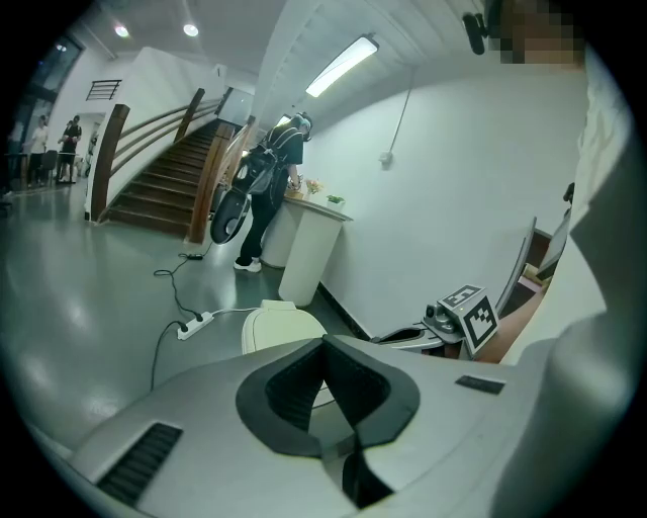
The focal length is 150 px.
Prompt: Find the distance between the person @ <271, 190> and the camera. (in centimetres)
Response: 111.0 cm.

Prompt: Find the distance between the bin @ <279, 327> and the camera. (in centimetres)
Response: 36.1 cm.

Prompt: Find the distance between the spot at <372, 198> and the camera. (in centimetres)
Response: 118.6 cm.

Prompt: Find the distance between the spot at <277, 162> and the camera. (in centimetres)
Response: 103.5 cm.

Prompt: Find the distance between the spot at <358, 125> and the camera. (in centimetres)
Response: 146.2 cm.

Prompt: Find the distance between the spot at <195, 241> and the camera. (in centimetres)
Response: 142.1 cm.

